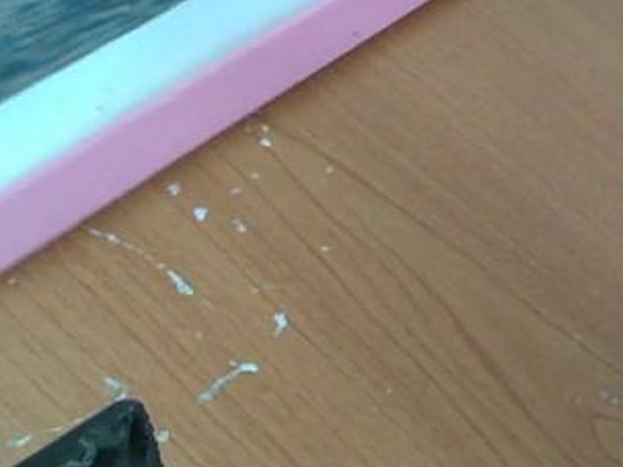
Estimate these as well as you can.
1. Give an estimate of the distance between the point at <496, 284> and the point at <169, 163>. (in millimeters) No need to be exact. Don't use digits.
One hundred twenty-one millimetres.
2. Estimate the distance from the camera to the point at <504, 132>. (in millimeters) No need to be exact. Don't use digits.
Two hundred ninety-eight millimetres.
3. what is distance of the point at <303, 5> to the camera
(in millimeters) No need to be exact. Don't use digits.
Two hundred eighty-six millimetres.
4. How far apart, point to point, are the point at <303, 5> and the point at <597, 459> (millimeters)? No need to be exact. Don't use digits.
One hundred eighty-nine millimetres.
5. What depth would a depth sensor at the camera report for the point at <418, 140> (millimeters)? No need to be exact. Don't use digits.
Two hundred ninety-four millimetres.
